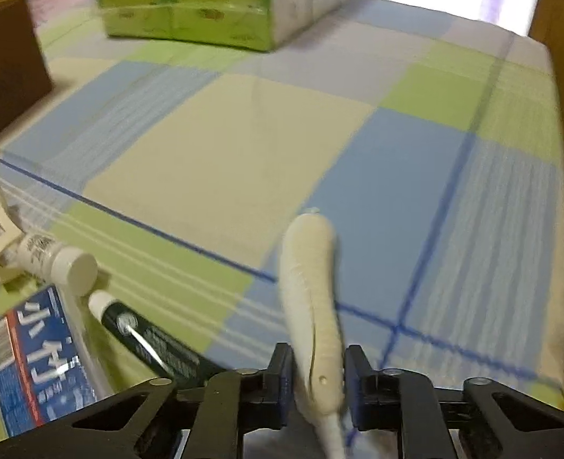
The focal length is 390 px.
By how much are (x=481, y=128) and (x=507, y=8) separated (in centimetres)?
110.8

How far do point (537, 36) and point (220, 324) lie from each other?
0.523 meters

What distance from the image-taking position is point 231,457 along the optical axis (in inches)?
2.31

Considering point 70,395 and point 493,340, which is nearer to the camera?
point 70,395

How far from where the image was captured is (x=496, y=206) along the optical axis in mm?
222

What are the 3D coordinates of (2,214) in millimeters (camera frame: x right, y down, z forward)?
(-184, -13, 212)

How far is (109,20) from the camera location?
16.42 inches

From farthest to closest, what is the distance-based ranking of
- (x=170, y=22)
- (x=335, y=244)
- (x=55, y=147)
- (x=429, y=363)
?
1. (x=170, y=22)
2. (x=55, y=147)
3. (x=335, y=244)
4. (x=429, y=363)

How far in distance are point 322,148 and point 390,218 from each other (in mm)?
74

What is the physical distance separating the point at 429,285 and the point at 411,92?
0.189 metres

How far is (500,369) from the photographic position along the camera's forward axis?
15.6 cm

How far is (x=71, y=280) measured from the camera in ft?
0.606

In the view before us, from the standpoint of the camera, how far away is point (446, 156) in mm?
253

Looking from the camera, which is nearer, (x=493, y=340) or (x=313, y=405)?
(x=313, y=405)

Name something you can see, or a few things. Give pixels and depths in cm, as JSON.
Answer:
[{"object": "cloth", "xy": [265, 131], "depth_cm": 27.9}, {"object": "smooth tapered white handle", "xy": [310, 295], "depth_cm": 14.4}]

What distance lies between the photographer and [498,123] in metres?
0.278

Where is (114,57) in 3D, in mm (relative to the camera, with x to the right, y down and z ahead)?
(-197, -201, 400)

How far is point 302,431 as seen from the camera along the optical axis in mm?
146
